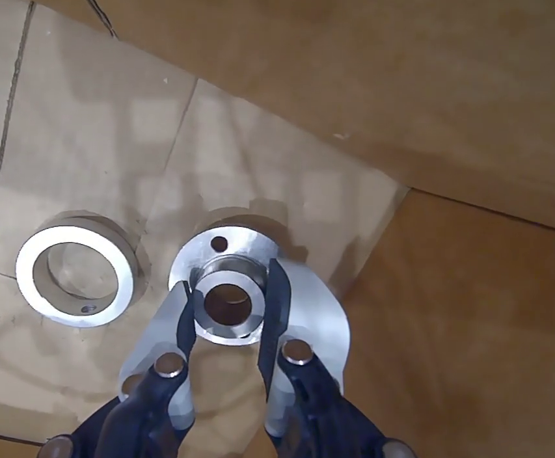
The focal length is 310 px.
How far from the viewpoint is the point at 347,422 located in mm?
66

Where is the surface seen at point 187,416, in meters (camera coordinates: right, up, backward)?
(-0.025, -0.052, -0.079)

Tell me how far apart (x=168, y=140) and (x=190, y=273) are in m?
0.058

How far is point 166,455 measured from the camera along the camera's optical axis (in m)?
0.065

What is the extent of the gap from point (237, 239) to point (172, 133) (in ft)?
0.179

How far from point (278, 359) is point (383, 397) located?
8.5cm

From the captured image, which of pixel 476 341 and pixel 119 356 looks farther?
pixel 119 356

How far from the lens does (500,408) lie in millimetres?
96

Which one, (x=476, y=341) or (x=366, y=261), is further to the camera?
(x=366, y=261)

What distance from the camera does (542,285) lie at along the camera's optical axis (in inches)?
4.08

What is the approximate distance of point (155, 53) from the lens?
12.3 centimetres

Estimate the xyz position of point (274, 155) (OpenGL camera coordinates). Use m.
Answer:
(-0.002, 0.032, -0.150)

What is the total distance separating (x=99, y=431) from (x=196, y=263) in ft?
0.236

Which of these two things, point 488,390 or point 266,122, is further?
point 266,122

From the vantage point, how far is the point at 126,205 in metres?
0.139

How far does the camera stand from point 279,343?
0.084 meters

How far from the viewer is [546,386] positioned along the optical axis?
0.292 ft

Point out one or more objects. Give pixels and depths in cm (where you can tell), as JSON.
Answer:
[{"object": "shiny metal flanged bushing", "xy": [229, 256], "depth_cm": 12.8}, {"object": "loose metal ring", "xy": [74, 280]}]
